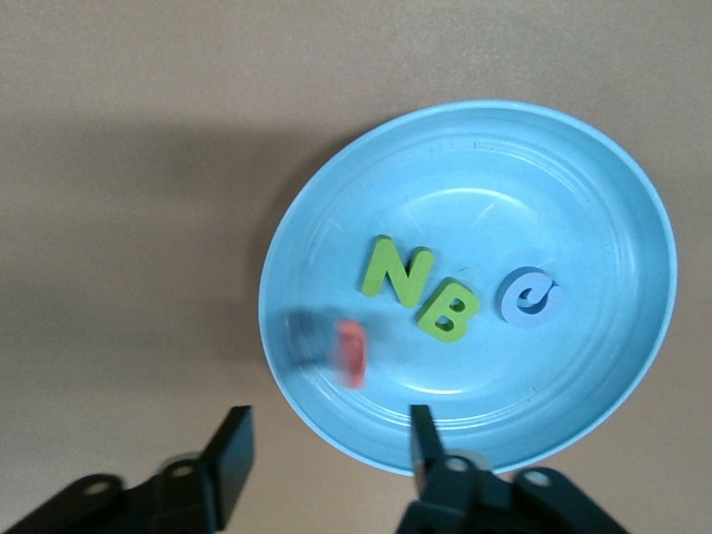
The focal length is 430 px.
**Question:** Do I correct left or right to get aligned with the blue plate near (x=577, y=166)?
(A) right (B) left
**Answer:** A

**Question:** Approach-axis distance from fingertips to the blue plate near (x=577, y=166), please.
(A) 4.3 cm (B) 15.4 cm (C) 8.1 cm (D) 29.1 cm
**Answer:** A

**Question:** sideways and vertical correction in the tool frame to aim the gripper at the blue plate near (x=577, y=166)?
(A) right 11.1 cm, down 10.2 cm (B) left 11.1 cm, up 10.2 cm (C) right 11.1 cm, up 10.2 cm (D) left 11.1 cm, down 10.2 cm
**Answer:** C

